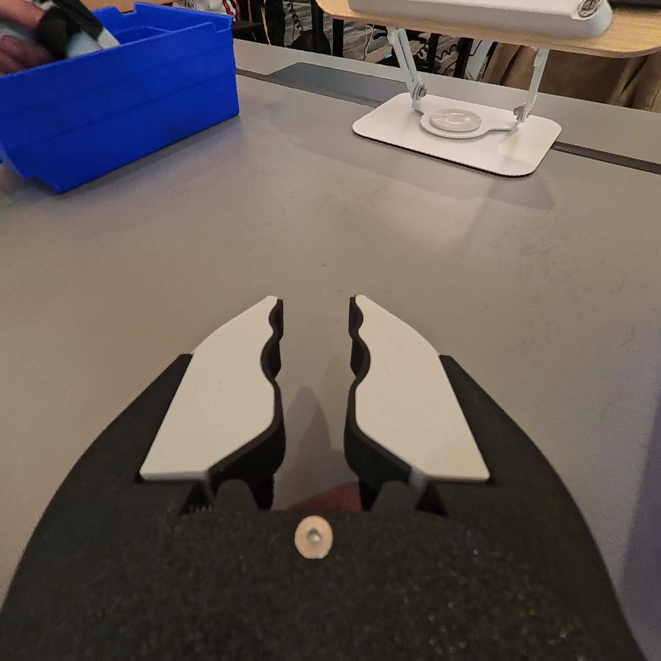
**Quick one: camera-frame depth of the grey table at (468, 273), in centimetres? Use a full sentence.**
Along the camera's viewing axis, the grey table at (468, 273) is 25.1 cm out.

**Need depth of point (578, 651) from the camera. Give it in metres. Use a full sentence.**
Seen from the camera, point (578, 651) lies at a depth of 0.041 m.

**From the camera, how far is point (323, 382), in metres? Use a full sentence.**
Point (323, 382) appears at a camera distance of 0.195 m.

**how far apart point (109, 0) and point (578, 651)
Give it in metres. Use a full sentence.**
Measured point to point, point (109, 0) and point (578, 651) are 0.923 m apart.

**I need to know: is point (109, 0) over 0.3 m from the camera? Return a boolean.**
True

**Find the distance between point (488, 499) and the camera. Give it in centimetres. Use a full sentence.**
Point (488, 499) has a depth from the camera of 6.0 cm.

